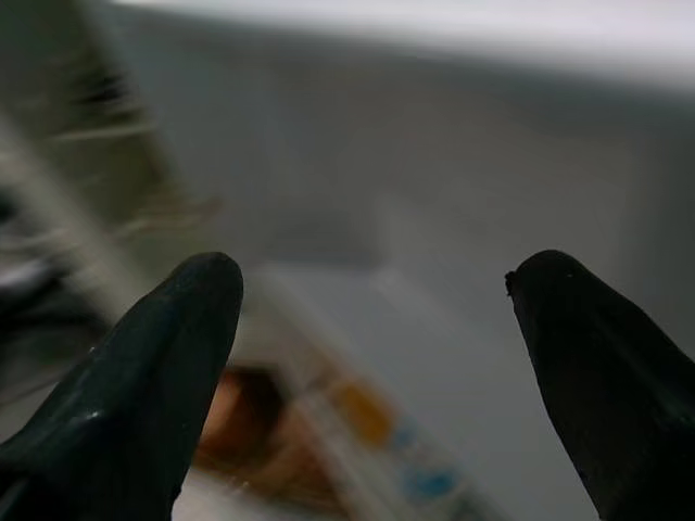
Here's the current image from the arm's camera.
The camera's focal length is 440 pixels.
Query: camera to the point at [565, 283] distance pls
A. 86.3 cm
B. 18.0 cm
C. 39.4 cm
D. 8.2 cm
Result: D.
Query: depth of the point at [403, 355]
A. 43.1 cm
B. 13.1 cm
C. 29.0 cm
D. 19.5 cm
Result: C.
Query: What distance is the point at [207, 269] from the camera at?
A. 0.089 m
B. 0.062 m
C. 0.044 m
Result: A.
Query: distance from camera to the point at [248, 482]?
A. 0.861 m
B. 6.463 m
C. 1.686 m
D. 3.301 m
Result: A.
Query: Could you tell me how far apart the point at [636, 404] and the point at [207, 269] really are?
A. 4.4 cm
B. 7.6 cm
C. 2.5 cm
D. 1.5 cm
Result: B.
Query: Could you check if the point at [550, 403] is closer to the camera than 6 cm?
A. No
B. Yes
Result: A.
